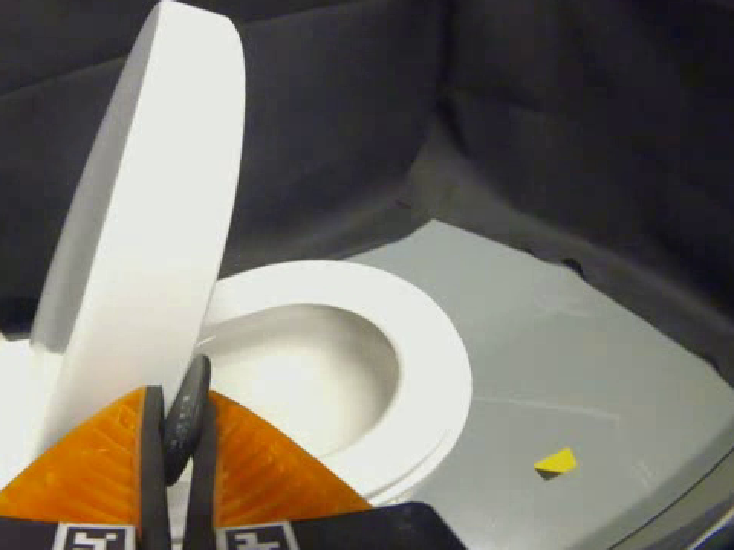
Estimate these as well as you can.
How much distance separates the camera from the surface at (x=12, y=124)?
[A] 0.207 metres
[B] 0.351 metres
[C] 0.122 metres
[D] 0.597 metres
[D]
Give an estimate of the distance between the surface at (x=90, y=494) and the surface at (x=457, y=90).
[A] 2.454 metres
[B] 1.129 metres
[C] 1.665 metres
[B]
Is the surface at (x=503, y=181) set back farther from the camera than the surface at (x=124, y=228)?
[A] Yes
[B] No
[A]
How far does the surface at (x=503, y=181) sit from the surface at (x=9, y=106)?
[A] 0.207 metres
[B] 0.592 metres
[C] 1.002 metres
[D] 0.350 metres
[C]
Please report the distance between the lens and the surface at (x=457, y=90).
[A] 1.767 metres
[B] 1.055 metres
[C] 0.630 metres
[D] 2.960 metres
[B]
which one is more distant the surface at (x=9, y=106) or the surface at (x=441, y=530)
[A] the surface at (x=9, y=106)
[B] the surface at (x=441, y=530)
[A]
